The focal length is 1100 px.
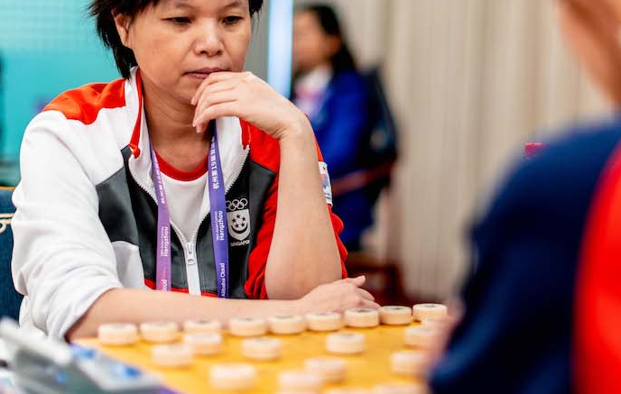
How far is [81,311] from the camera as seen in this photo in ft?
4.60

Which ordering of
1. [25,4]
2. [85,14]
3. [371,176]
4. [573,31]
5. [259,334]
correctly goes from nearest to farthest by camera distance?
[573,31] → [259,334] → [85,14] → [371,176] → [25,4]

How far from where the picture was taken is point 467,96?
5707 millimetres

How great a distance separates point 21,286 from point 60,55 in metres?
4.40

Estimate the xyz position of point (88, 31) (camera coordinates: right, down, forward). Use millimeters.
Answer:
(-1170, -876, 5814)

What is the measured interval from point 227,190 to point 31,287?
1.20 feet

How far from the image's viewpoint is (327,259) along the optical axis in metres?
1.69

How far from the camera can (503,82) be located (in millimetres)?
5509

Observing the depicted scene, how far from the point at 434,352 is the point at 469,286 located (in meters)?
0.07

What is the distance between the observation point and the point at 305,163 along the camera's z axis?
170cm

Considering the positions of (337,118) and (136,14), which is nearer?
(136,14)

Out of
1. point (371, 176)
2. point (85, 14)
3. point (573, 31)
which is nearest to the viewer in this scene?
point (573, 31)

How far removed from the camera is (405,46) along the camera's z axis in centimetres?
620

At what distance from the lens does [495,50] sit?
5.57 metres

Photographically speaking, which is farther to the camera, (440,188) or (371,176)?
(440,188)

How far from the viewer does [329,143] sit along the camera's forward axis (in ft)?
17.0

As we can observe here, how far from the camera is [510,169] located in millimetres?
658

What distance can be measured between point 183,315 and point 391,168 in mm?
3422

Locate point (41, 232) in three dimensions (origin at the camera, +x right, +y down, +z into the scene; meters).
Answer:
(-0.37, 0.05, 1.53)

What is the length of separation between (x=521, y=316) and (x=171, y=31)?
1.14 metres

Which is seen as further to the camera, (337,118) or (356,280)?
(337,118)

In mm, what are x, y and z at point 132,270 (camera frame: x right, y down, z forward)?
(-264, 110, 1655)

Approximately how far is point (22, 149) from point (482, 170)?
166 inches
